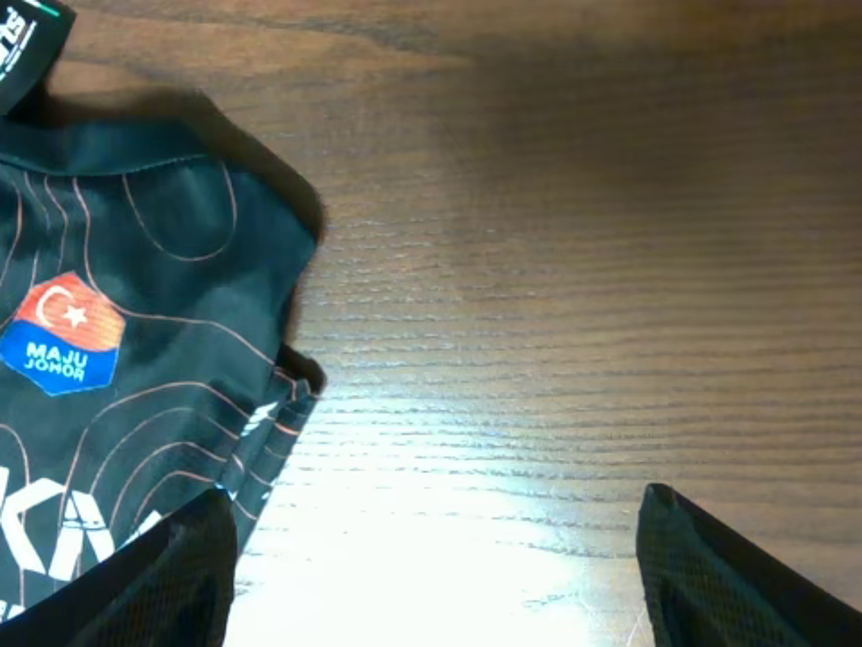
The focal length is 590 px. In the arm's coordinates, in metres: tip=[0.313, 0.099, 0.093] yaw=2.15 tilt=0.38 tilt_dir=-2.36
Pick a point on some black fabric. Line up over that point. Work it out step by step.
Black fabric: at (72, 227)
Spot straight below the gripper: (458, 406)
Offset right in the picture: about -0.129 m
Offset up in the picture: about 0.060 m
Picture right, in the arm's axes = (cos(yaw), sin(yaw)) = (cos(2.15), sin(2.15)) = (-0.547, 0.837)
Picture up, in the arm's axes = (-sin(yaw), cos(yaw)) = (-0.837, -0.547)
Move = offset right * picture right + offset up * picture up = -0.129 * (-0.547, 0.837) + 0.060 * (-0.837, -0.547) = (0.020, -0.141) m
Goal = tip + move = (0.313, 0.099) + (0.020, -0.141) = (0.333, -0.042) m
Distance to move = sqrt(0.020^2 + (-0.141)^2) = 0.142 m
Already lined up (within 0.02 m)? 0.142 >= 0.02, so no
